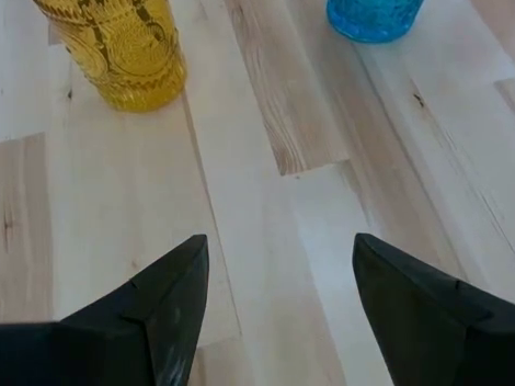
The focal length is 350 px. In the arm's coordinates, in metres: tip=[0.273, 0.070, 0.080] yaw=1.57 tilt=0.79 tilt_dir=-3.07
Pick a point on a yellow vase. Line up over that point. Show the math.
Yellow vase: pixel (118, 46)
Spot straight below the gripper: (281, 294)
Gap right in the picture ≈ -0.084 m
Gap up in the picture ≈ 0.122 m
Picture right, in the arm's axes = (cos(yaw), sin(yaw)) = (cos(1.57), sin(1.57)) = (0.001, 1.000)
Picture up, in the arm's axes = (-sin(yaw), cos(yaw)) = (-1.000, 0.001)
Move = gap right · picture right + gap up · picture up = -0.084 · (0.001, 1.000) + 0.122 · (-1.000, 0.001) = (-0.122, -0.084) m
Goal = tip + move = (0.273, 0.070) + (-0.122, -0.084) = (0.151, -0.014) m
Length of the move = √((-0.122)² + (-0.084)²) = 0.148 m
Lined up before the move (within 0.02 m)? 0.148 ≥ 0.02, so no
